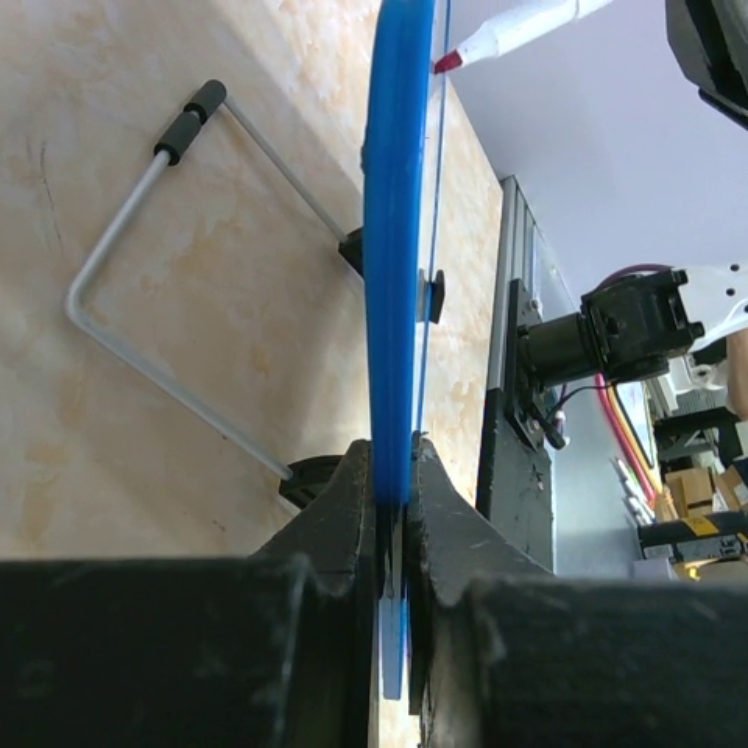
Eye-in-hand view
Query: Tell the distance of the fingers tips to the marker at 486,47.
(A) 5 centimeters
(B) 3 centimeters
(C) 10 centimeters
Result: C
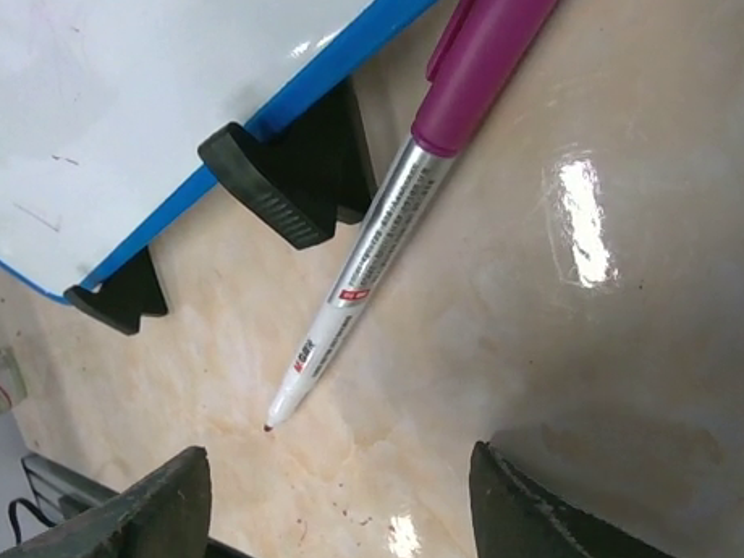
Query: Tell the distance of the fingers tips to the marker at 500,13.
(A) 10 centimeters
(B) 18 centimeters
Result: A
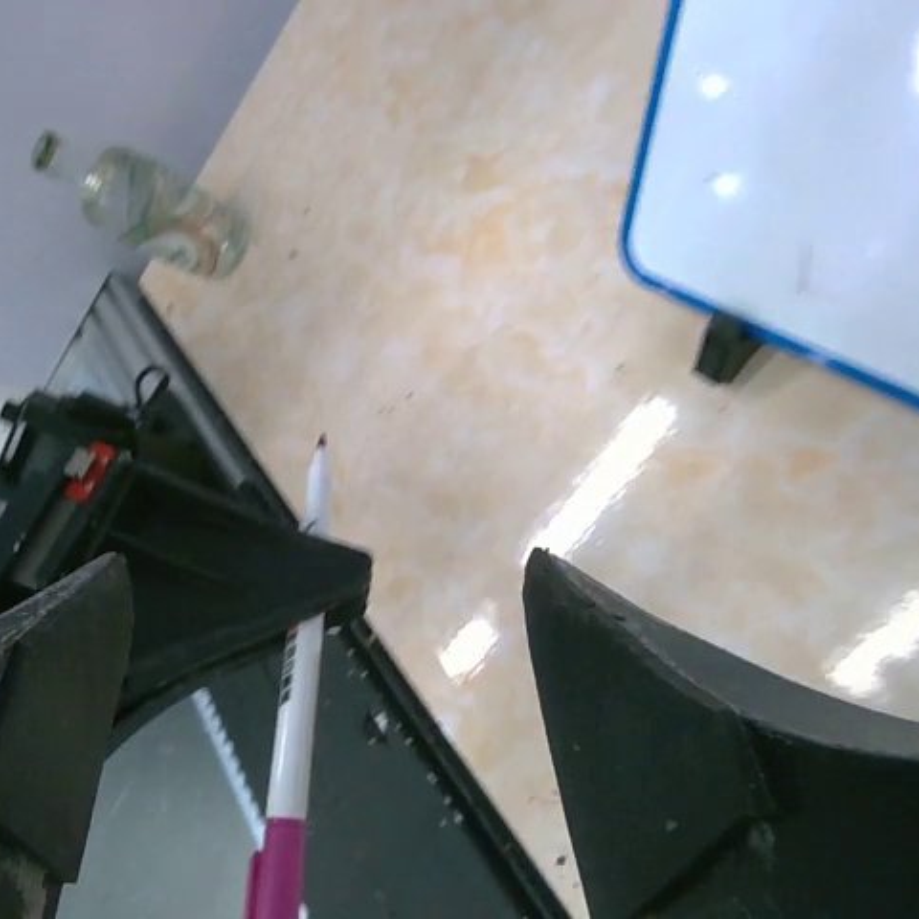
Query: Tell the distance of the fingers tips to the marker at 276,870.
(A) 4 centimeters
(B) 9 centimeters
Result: B
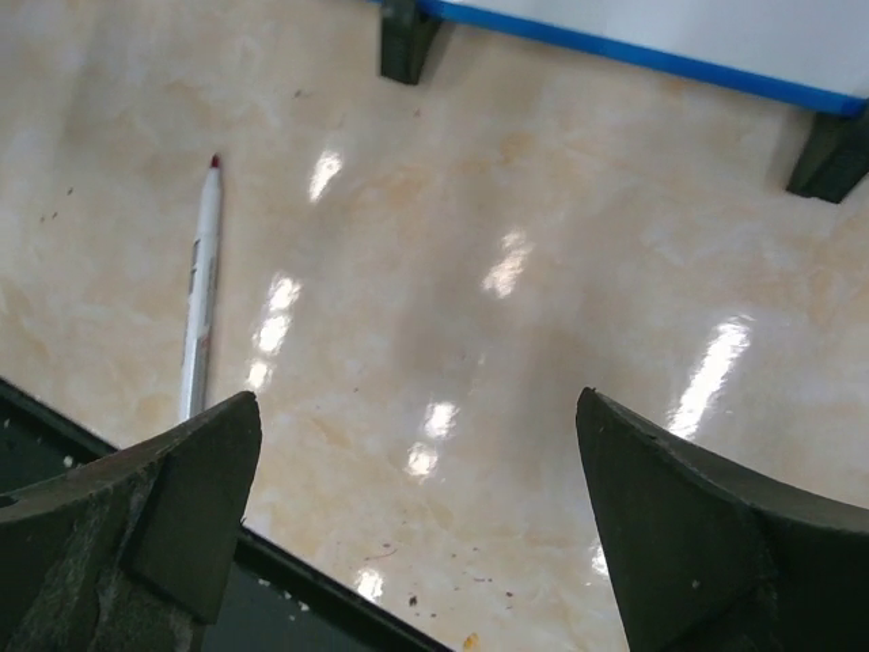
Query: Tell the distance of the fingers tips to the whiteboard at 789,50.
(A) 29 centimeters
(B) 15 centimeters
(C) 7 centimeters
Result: B
